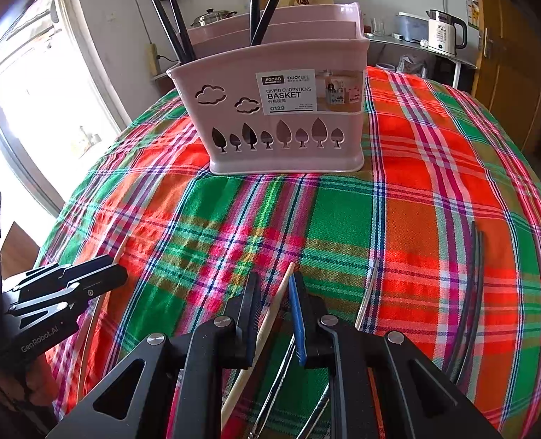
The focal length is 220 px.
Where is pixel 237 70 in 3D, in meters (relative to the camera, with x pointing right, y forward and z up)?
(-0.022, 0.118, 0.099)

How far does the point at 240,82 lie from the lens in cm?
12.6

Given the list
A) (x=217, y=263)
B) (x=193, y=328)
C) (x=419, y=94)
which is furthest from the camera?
(x=419, y=94)

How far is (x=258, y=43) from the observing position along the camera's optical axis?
0.10 metres

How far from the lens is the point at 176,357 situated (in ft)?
0.20

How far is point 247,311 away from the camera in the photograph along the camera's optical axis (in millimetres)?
85

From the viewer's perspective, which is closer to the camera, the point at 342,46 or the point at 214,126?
the point at 342,46

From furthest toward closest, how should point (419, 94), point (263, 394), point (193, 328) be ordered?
1. point (419, 94)
2. point (193, 328)
3. point (263, 394)

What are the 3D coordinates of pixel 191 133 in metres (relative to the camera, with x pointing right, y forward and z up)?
(-0.105, 0.262, 0.116)

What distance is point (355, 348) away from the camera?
6.0 centimetres

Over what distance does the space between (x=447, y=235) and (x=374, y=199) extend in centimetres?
6.4

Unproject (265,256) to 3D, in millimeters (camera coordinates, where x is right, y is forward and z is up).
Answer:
(-3, 139, -24)

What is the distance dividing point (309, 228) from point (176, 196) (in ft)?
0.41

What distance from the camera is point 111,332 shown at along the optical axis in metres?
0.12

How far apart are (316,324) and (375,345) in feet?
0.08

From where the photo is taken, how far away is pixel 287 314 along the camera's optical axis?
0.377 ft

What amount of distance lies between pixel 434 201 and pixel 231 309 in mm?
163

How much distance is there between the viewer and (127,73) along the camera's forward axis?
84.8cm

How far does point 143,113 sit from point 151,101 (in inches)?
39.14

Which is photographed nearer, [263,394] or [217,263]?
[263,394]

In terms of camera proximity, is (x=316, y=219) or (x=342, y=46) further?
(x=316, y=219)

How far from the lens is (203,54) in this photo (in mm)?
141

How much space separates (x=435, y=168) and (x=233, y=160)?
189 millimetres
